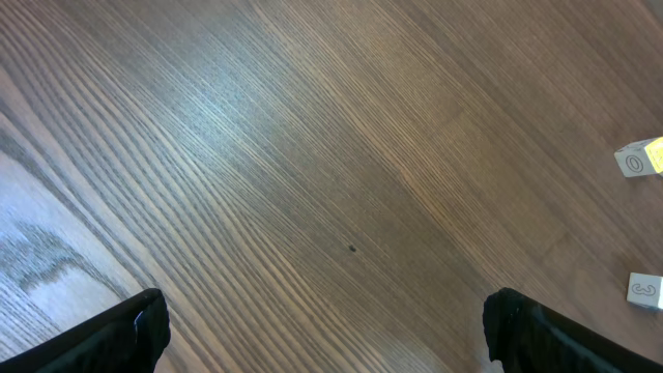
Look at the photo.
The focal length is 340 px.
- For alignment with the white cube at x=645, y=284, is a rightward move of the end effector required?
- Yes
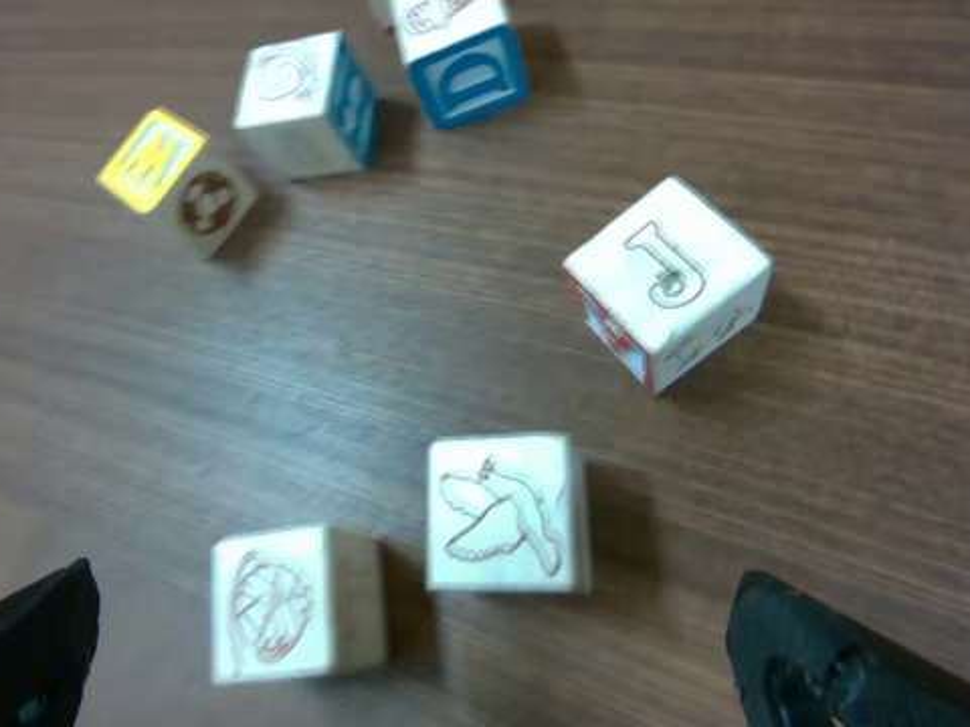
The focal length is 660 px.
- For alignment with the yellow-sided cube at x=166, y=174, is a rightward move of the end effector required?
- No
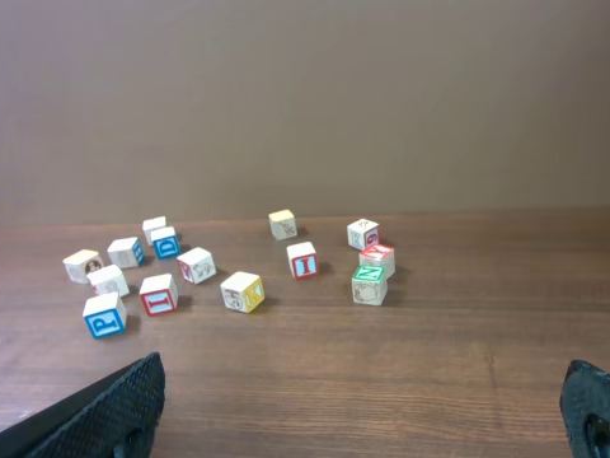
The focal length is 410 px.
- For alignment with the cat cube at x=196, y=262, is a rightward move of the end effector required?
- No
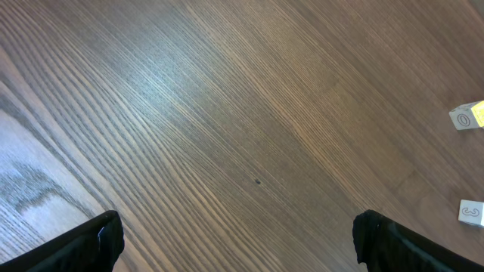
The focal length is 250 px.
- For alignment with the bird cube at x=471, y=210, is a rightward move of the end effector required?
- Yes
